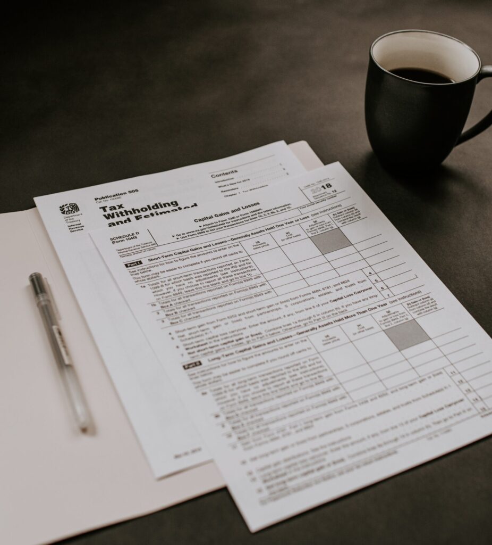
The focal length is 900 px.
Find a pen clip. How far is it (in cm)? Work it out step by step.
Position in the image: (52, 299)
Endpoints: (44, 276), (60, 320)
Size in the image = sqrt((60 - 44)^2 + (320 - 276)^2) = 47 px
Real size ≈ 3.6 cm
Depth = focal length * real size / size in the image = 900 * 3.6 / 47 = 68.9 cm
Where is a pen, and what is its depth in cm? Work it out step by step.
Position in the image: (60, 351)
Endpoints: (33, 272), (85, 429)
Size in the image = sqrt((85 - 33)^2 + (429 - 272)^2) = 165 px
Real size ≈ 12.0 cm
Depth = focal length * real size / size in the image = 900 * 12.0 / 165 = 65.5 cm
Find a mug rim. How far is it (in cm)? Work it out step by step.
Position in the image: (425, 32)
Endpoints: (370, 48), (481, 64)
Size in the image = sqrt((481 - 370)^2 + (64 - 48)^2) = 112 px
Real size ≈ 9.2 cm
Depth = focal length * real size / size in the image = 900 * 9.2 / 112 = 73.9 cm
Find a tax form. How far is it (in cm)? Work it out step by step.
Position in the image: (108, 299)
Endpoints: (157, 477), (162, 174)
Size in the image = sqrt((162 - 157)^2 + (477 - 174)^2) = 303 px
Real size ≈ 24.3 cm
Depth = focal length * real size / size in the image = 900 * 24.3 / 303 = 72.2 cm
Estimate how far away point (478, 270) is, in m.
0.74
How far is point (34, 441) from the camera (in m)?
0.61
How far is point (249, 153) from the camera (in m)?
0.84
